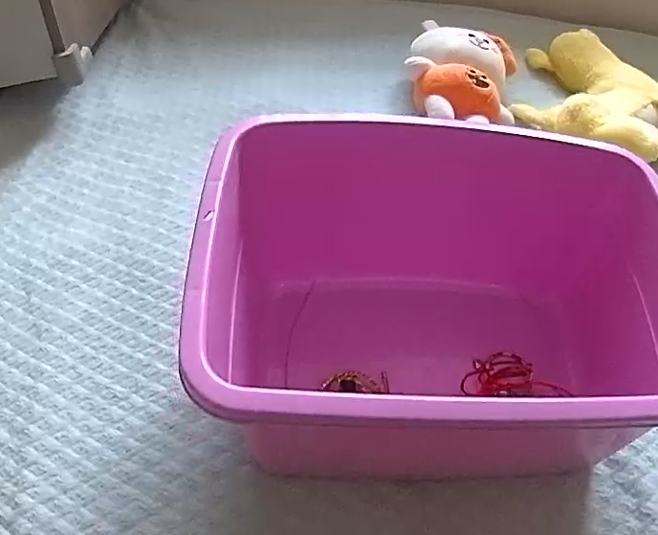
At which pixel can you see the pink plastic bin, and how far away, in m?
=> 594,276, 0.520 m
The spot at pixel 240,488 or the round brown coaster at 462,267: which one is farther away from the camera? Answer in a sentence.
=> I'd need a view that shows the round brown coaster, and this one doesn't.
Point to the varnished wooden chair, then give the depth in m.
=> I can't answer that: there isn't a varnished wooden chair in the photo.
